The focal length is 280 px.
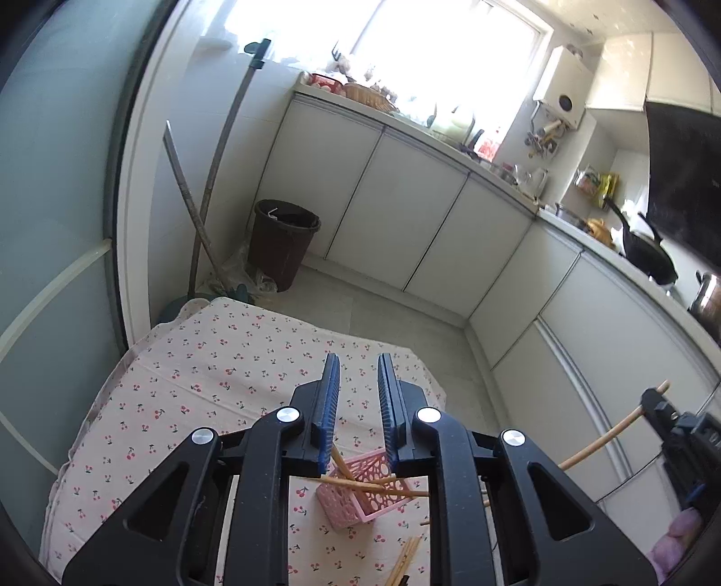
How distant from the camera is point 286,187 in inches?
42.81

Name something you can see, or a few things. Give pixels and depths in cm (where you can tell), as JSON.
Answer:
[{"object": "pink perforated basket", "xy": [361, 492]}, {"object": "dark bin", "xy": [284, 244], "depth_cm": 92.7}, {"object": "cherry-print tablecloth", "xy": [203, 383], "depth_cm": 36.2}]

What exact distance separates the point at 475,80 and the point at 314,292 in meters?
1.646

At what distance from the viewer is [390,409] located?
8.5cm

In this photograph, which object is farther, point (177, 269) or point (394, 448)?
point (177, 269)

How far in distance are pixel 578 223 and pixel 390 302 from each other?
1.008 metres

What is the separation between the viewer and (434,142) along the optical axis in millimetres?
973

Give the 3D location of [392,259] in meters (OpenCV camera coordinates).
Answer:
(0.144, -0.158, 1.257)

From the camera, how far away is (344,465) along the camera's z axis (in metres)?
0.244

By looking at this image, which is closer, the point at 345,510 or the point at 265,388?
the point at 345,510

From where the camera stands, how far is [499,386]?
0.996 metres

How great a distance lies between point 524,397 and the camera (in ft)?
2.748

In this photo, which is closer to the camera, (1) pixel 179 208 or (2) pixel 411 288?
(1) pixel 179 208

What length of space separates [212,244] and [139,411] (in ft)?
2.322

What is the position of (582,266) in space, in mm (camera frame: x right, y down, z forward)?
(800, -103, 765)

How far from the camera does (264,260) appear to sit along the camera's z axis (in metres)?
0.967

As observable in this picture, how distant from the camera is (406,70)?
128.3cm

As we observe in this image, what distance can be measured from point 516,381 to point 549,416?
23.6cm
